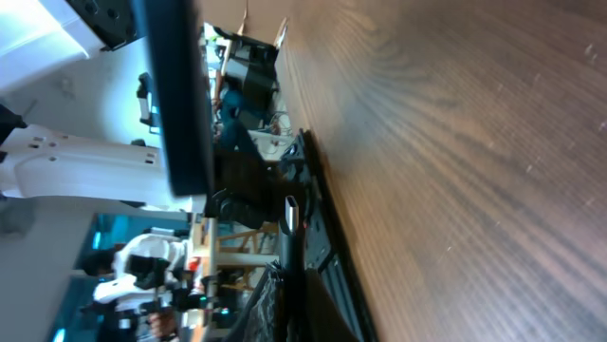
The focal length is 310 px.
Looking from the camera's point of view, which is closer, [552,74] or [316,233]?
[552,74]

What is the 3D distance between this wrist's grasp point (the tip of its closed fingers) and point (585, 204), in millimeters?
172

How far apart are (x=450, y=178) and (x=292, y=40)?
0.627m

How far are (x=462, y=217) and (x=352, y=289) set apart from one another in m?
0.155

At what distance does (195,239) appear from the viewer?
2.033m

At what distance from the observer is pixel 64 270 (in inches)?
163.01

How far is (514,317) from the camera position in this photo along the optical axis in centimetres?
19.0

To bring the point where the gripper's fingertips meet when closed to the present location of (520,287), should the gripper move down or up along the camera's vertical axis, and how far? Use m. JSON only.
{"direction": "down", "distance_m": 0.038}

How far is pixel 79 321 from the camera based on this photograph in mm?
4052

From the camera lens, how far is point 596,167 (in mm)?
165

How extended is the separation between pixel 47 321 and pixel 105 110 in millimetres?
2745

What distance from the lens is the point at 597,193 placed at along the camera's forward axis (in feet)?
0.534

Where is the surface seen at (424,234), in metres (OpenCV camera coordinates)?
(0.108, 0.056, 0.268)

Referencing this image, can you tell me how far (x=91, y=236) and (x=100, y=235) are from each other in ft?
0.795

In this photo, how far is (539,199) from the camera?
18.8cm

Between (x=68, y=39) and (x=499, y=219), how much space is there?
1.072ft

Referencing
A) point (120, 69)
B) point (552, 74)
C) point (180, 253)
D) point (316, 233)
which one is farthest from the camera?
point (120, 69)

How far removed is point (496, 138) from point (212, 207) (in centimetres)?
28.9

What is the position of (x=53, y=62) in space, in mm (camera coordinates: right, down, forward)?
(-185, -81, 228)

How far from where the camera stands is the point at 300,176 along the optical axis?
49.7cm

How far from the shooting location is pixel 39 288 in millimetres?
3904

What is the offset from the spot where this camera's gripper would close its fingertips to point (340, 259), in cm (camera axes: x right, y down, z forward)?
(4.6, 7.1, 26.8)

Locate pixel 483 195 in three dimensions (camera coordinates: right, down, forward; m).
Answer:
(0.133, 0.018, 0.223)

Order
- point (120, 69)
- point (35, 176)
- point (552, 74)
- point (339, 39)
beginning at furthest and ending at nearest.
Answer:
point (120, 69), point (339, 39), point (35, 176), point (552, 74)

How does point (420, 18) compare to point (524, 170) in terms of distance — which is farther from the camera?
point (420, 18)

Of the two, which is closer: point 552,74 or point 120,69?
point 552,74

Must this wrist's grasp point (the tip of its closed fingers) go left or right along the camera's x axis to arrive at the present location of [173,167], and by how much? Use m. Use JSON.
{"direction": "left", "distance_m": 0.021}
